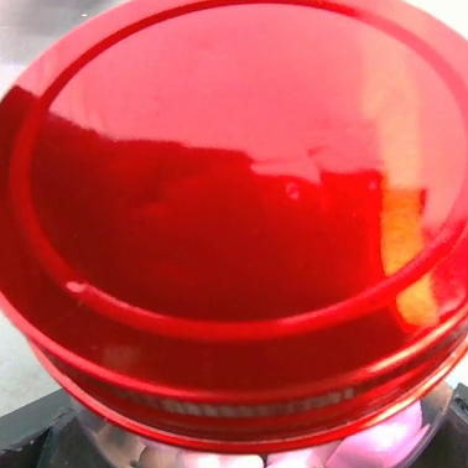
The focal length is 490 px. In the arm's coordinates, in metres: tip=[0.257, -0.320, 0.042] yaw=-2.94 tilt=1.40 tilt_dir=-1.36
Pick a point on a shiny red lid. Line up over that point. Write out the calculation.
Shiny red lid: at (245, 186)
Spot straight below the gripper: (266, 360)
Offset right in the image: about 0.006 m, ignoring height (the point only appears left of the landing spot because of the viewpoint)
Offset up in the image: about -0.023 m, ignoring height (the point only appears above the landing spot because of the viewpoint)
Image right, in the arm's axes = (cos(yaw), sin(yaw)) = (cos(-2.94), sin(-2.94)) = (-0.980, -0.200)
Image up, in the arm's axes = (-sin(yaw), cos(yaw)) = (0.200, -0.980)
Move = offset right * image right + offset up * image up = 0.006 * (-0.980, -0.200) + (-0.023) * (0.200, -0.980) = (-0.010, 0.021) m
Target = tip + move = (0.257, -0.320) + (-0.010, 0.021) = (0.247, -0.299) m
Distance to move = sqrt((-0.010)^2 + 0.021^2) = 0.023 m
Lined up before moving (within 0.02 m)? 0.023 >= 0.02, so no
